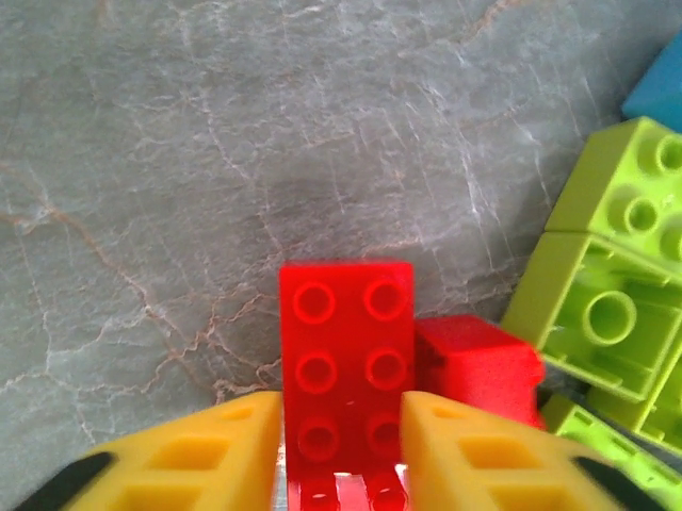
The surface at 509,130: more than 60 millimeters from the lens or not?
Yes.
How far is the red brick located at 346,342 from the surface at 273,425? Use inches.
0.9 inches.
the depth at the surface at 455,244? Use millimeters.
119 millimeters.
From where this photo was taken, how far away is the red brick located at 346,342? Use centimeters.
9.6 centimeters.
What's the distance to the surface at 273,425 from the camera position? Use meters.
0.088 meters.
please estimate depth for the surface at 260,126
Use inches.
4.4 inches.
